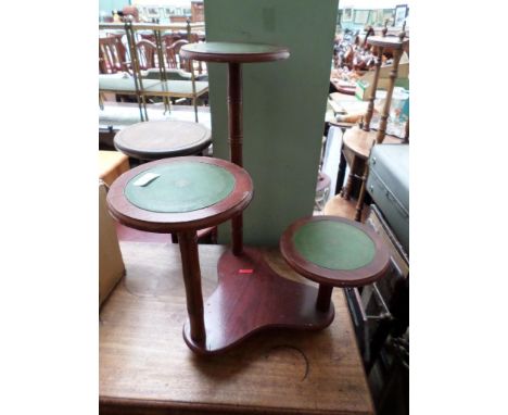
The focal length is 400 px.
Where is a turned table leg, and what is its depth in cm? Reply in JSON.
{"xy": [235, 139], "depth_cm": 111.8}
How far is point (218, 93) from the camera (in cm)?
121.1
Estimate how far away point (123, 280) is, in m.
1.305
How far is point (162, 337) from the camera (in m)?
1.116
